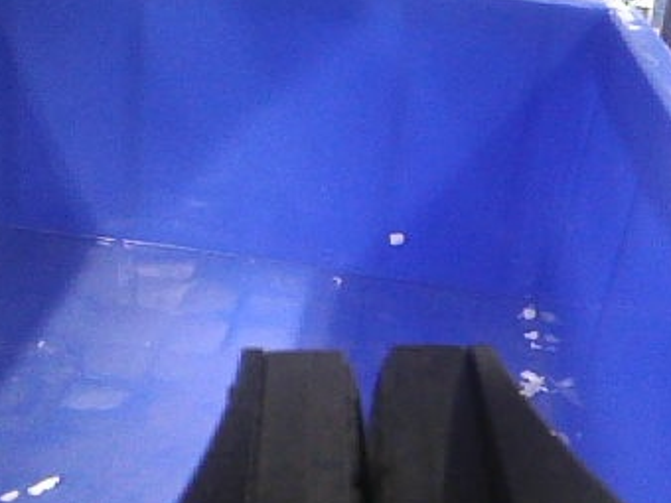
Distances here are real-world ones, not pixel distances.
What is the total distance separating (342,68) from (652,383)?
0.740 ft

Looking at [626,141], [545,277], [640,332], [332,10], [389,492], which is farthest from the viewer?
[545,277]

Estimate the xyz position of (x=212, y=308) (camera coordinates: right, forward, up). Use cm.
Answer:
(-6.1, 48.9, -2.8)

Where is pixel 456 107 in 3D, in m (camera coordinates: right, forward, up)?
(0.060, 0.476, 0.071)

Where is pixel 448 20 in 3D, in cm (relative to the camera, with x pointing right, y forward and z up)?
(5.4, 45.8, 11.1)

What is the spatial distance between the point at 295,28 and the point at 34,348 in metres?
0.191

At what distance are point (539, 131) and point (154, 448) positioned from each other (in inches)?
9.02

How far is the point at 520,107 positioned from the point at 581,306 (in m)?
0.104

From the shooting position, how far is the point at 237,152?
1.649 feet

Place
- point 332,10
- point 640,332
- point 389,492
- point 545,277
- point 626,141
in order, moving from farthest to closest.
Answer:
point 545,277 → point 332,10 → point 626,141 → point 640,332 → point 389,492

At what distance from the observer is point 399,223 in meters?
0.509

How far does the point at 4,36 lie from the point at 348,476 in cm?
45.2

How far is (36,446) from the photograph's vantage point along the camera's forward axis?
0.402 m

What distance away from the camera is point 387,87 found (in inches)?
18.74

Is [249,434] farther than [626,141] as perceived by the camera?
No

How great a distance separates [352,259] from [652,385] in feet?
0.737

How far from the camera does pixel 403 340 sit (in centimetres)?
48.2

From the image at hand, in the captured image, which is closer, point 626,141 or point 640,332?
point 640,332

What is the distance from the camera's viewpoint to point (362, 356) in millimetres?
475

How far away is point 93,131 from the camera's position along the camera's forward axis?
0.507 meters

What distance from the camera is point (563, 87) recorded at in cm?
45.8

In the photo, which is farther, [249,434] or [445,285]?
[445,285]

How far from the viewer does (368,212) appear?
508 mm
